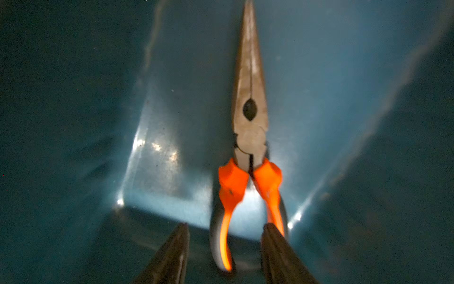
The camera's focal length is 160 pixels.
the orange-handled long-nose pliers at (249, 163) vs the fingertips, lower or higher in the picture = Higher.
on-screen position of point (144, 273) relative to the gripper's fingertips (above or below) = Below.
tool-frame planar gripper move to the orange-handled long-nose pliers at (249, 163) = Right: 1.4 cm, up: 3.5 cm.
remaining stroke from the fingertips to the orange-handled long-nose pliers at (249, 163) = 1.6 cm.
